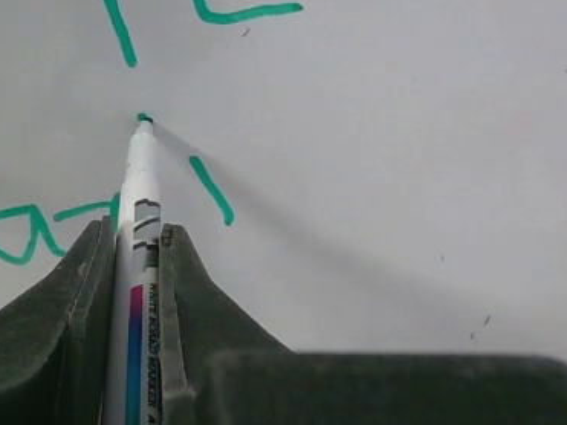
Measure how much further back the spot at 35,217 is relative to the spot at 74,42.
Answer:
Approximately 0.030 metres.
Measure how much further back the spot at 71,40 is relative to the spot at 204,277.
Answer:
Approximately 0.055 metres.
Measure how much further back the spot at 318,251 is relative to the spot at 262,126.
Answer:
Approximately 0.030 metres.
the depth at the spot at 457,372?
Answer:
Around 0.036 metres.
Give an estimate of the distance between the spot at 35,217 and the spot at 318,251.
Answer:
About 0.091 metres apart.
